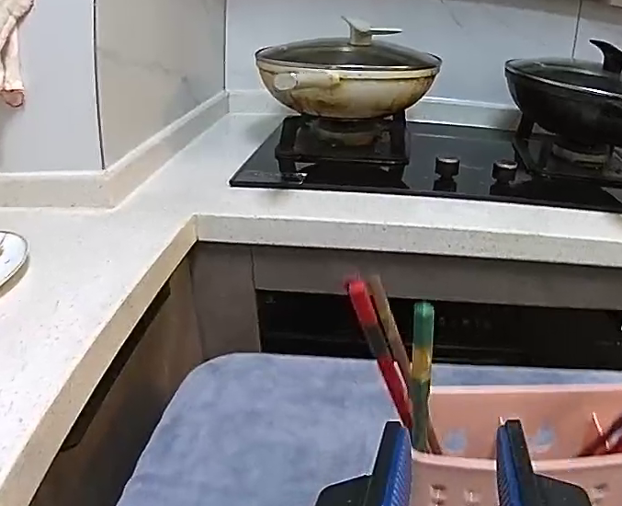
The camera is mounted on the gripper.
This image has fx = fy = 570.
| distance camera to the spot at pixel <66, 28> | 692 millimeters |
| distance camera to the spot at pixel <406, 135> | 1096 millimeters |
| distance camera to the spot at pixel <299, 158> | 941 millimeters |
